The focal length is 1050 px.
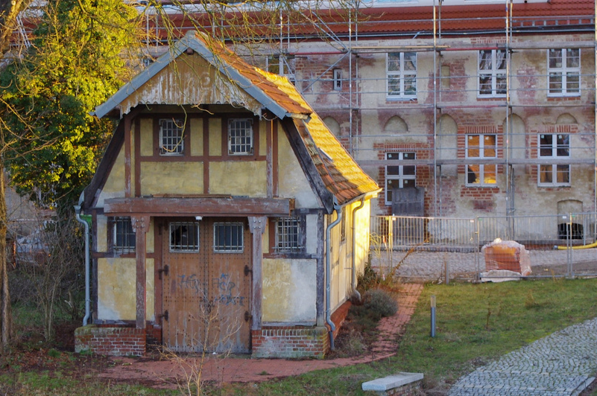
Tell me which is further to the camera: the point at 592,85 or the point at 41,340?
the point at 592,85

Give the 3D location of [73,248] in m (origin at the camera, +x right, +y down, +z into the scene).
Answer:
(-4.85, 1.08, 22.27)

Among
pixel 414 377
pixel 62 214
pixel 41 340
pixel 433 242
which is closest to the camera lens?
pixel 414 377

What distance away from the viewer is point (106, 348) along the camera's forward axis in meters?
18.7

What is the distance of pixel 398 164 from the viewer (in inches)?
1379

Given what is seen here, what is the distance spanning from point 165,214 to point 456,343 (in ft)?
20.0

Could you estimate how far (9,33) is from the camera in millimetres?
17651

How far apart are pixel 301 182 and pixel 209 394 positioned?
17.4 ft

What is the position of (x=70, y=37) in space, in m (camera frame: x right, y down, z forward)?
(-4.88, -3.45, 22.22)

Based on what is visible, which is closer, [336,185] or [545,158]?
[336,185]

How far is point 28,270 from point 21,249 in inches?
112

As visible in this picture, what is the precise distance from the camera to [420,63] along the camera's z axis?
3500cm

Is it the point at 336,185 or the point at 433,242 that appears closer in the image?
the point at 336,185

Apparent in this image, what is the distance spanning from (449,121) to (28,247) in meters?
15.0

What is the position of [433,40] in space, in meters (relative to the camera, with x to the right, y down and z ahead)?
(4.25, -5.00, 34.10)

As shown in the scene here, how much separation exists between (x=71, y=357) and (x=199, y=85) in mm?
5290

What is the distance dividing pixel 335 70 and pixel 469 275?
34.0ft

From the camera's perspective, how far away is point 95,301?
1929 cm

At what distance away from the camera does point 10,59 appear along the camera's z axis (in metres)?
23.8

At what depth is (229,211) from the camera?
1846 cm

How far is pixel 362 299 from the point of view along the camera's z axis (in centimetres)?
2343

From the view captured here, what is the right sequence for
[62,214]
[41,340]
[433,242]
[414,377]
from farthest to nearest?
[433,242]
[62,214]
[41,340]
[414,377]

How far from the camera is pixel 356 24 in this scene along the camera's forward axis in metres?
34.2
